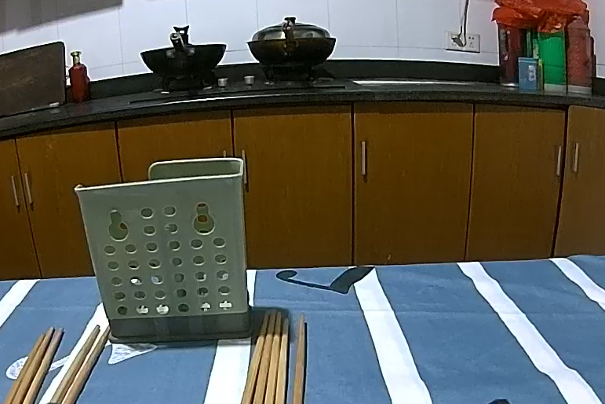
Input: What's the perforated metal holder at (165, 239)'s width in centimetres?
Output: 12.6cm, roughly.
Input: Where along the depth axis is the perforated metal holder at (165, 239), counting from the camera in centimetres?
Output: 37.0cm from the camera.
